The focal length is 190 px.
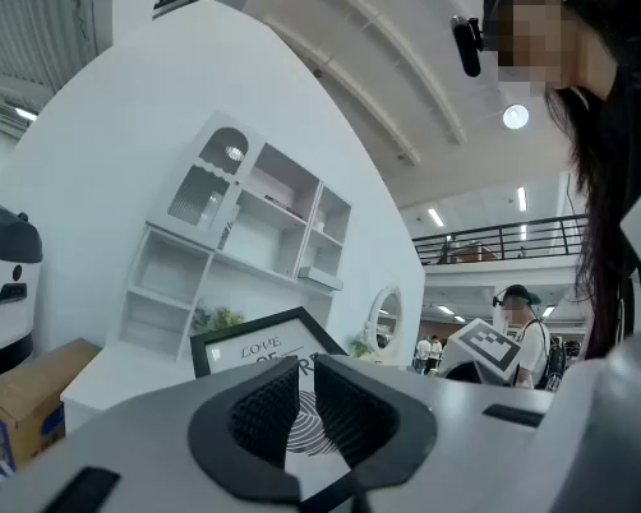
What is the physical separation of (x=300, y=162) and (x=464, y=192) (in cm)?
571.3

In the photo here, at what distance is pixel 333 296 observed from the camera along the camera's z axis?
115.4 cm

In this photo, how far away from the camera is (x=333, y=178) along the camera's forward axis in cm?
163.4

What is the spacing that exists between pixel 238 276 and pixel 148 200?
25.32 inches

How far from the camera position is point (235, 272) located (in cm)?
102.1

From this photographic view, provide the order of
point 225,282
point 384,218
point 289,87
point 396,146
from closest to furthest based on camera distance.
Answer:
1. point 225,282
2. point 289,87
3. point 384,218
4. point 396,146

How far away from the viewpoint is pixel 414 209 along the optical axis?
19.090ft

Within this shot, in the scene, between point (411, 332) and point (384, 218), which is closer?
point (384, 218)

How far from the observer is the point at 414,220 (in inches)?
235.71

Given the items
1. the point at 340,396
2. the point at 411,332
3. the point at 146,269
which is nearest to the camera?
the point at 340,396

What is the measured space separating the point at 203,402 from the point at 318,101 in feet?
7.442

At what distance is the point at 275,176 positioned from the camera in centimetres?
120.3

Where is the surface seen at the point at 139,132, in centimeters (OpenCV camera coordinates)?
(-100.7, -73.9, 72.2)

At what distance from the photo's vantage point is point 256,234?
1.120 meters

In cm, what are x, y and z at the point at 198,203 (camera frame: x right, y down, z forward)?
(-50.6, -23.0, 70.5)

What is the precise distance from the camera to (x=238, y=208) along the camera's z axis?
0.895 metres

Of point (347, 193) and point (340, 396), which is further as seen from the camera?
point (347, 193)

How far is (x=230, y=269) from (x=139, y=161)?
2.664 ft

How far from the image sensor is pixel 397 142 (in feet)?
16.365

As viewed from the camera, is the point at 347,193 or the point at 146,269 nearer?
the point at 146,269

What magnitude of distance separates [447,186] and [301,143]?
17.532 ft

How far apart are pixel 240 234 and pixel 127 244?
2.007ft

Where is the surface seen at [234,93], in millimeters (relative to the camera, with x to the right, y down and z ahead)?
(-603, -1220, 1105)
